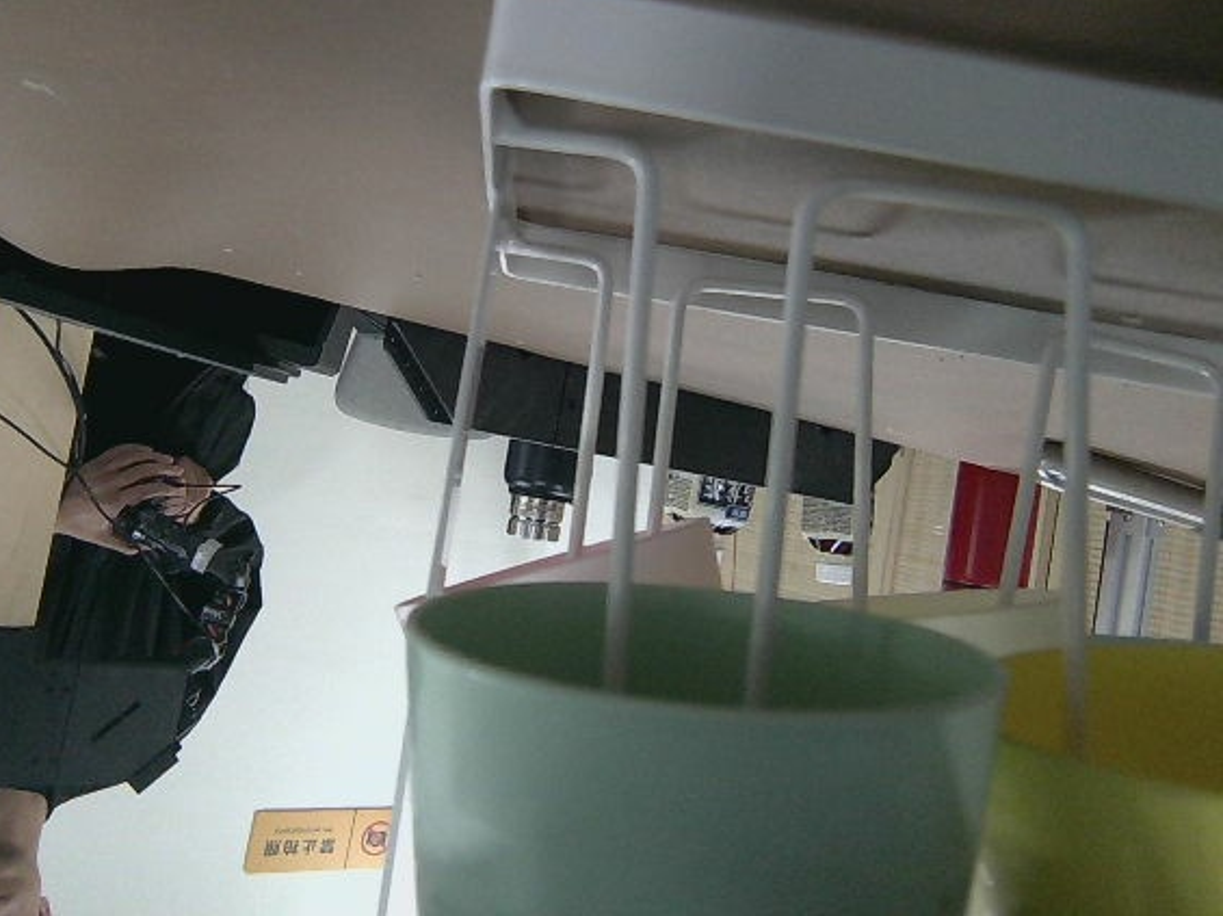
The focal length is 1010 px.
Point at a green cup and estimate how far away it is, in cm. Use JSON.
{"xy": [566, 797], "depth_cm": 10.0}
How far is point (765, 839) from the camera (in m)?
0.095
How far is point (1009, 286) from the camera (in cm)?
23.9
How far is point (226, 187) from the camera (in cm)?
27.6
